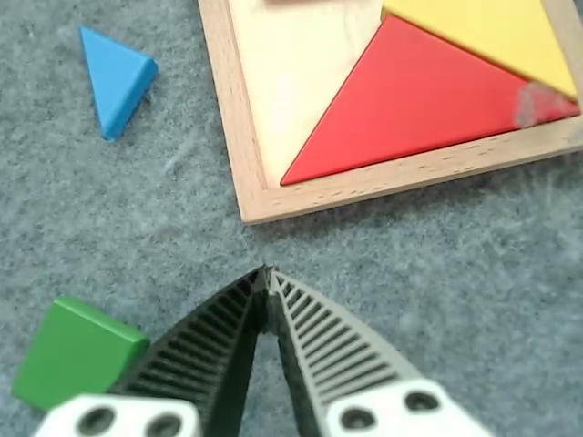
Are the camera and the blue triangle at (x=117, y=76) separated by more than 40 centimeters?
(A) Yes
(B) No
B

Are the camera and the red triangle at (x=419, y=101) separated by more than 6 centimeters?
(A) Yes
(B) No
A

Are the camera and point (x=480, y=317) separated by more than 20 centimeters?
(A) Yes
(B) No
B

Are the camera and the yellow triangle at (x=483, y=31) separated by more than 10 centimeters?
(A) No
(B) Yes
B

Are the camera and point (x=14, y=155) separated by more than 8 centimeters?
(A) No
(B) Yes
B

